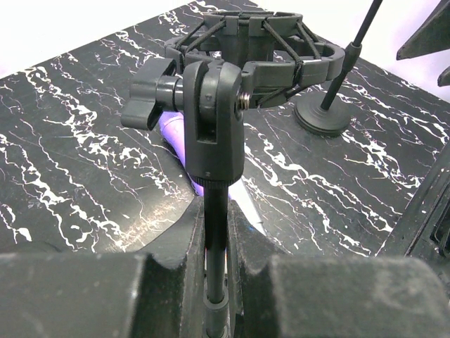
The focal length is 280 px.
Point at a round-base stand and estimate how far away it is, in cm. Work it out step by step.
Position in the image: (330, 122)
Edges: (295, 104), (348, 124)
Size in the image = √((348 − 295)² + (124 − 104)²) = 57 px
True size ≈ 10.5 cm
Distance from the camera = focal length × true size / size in the image = 280 × 10.5 / 57 = 51.6 cm
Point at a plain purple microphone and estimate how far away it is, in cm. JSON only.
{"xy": [171, 121], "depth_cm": 44.2}
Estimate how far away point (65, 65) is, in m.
0.572
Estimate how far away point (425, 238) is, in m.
0.410
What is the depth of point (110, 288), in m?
0.031
